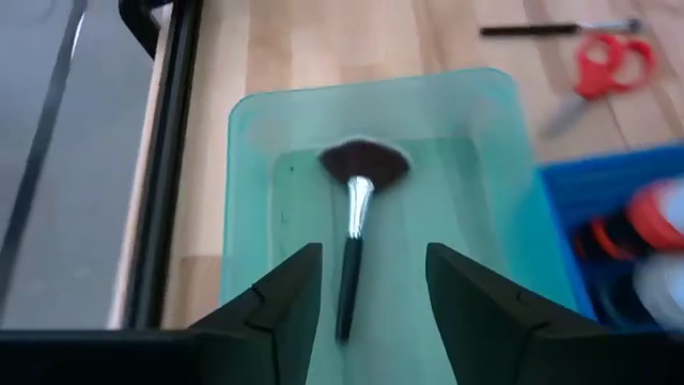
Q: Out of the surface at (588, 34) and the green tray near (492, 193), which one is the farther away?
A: surface at (588, 34)
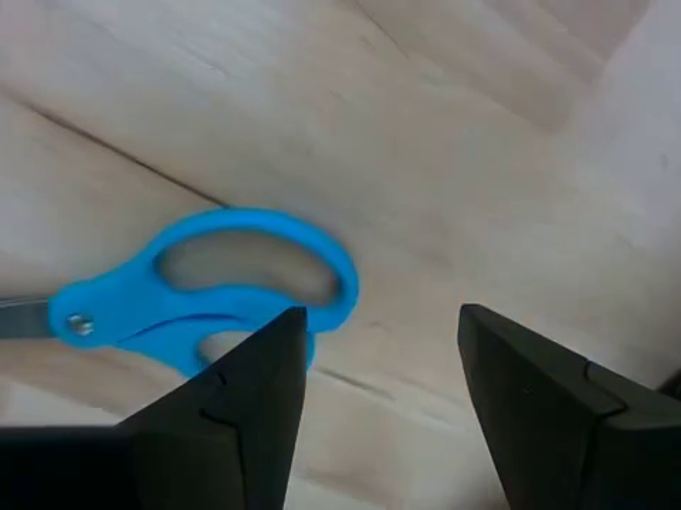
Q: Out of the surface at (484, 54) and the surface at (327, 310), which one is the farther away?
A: surface at (327, 310)
